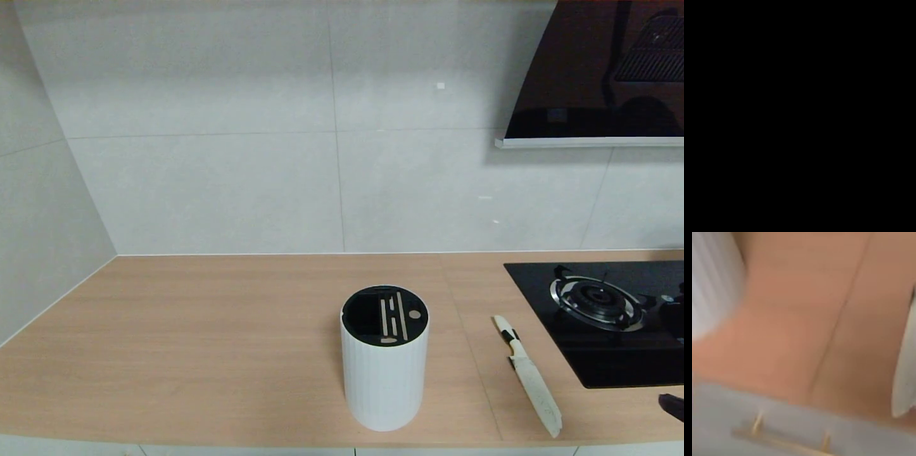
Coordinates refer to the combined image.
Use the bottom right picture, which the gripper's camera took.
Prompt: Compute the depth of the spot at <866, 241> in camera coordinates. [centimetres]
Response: Close to 53.4 centimetres.

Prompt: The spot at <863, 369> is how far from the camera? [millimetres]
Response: The camera is 446 millimetres from the spot at <863, 369>.

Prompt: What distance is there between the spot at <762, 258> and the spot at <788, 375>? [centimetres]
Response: roughly 16.0 centimetres

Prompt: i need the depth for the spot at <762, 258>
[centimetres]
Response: Looks like 54.3 centimetres.

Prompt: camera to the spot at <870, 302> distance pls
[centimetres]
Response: Estimated at 48.7 centimetres.

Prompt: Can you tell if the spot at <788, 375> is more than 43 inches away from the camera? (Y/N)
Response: N.

